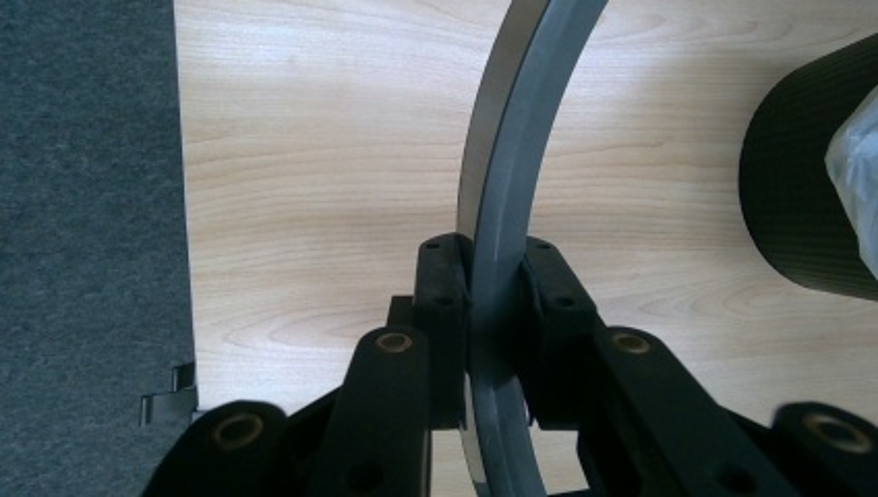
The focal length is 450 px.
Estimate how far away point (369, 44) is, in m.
0.304
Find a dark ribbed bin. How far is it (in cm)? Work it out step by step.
Location: (800, 228)
Endpoints: (808, 65), (808, 286)
Span in the image = 286 - 65 = 221 px
Real span: about 17.0 cm
Depth = focal length * real span / span in the image = 450 * 17.0 / 221 = 34.6 cm
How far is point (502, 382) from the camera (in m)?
0.092
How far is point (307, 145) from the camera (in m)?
0.301
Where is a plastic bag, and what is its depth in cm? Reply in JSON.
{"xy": [852, 154], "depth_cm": 24.7}
